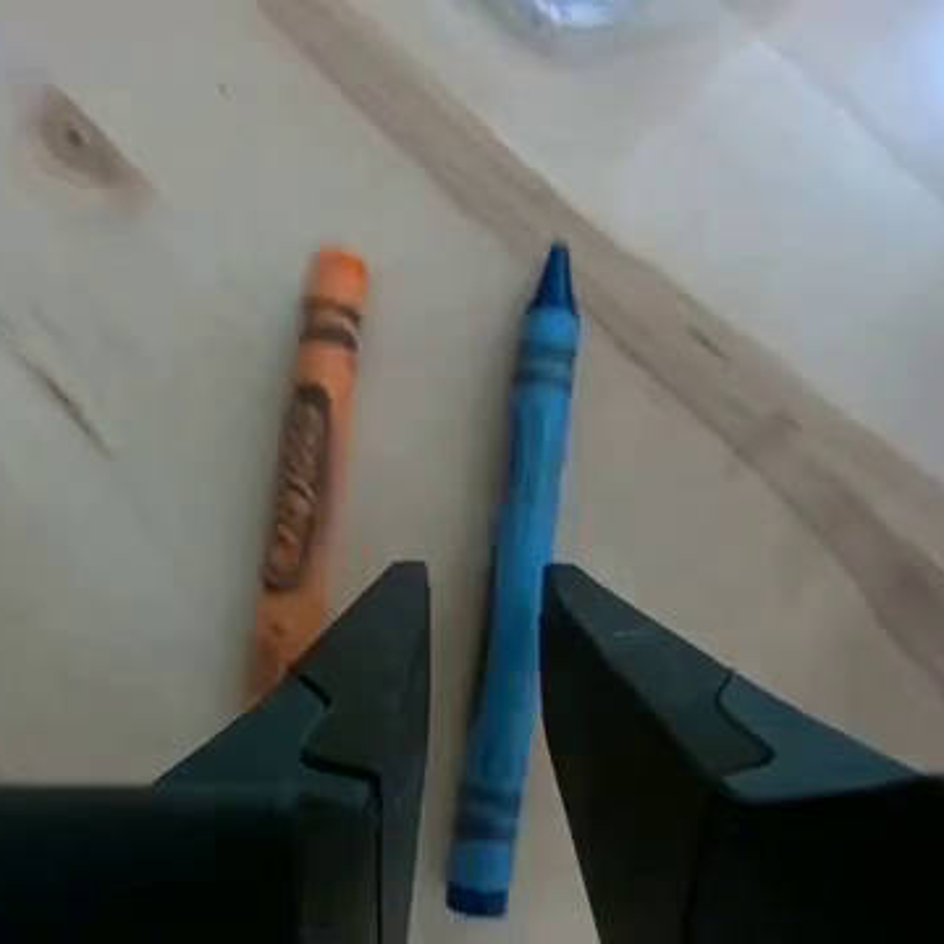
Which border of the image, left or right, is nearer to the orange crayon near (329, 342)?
left
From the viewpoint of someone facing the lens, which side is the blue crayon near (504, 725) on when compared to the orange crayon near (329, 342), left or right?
left
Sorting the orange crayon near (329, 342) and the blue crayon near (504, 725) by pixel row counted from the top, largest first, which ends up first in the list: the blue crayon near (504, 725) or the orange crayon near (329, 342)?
the blue crayon
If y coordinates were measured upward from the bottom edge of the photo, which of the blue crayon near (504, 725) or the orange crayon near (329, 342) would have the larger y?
the orange crayon
